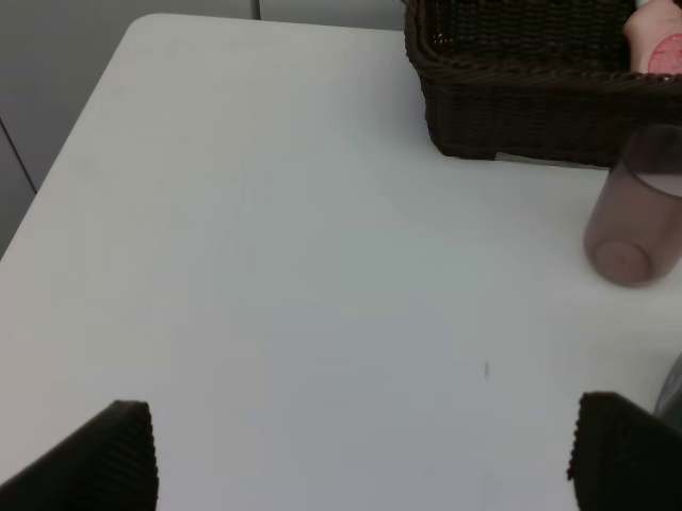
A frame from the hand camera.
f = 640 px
Input: So how far away from us is the point at (62, 186) in this picture? I need it in centimetres.
Output: ~50.3 cm
Input: The point at (384, 162) or the point at (480, 319), which one's closer?
Output: the point at (480, 319)
Input: How far back is the point at (342, 80) relative to the point at (471, 276), as seen by the camera? I need it in centimetres.
Output: ~13.8 cm
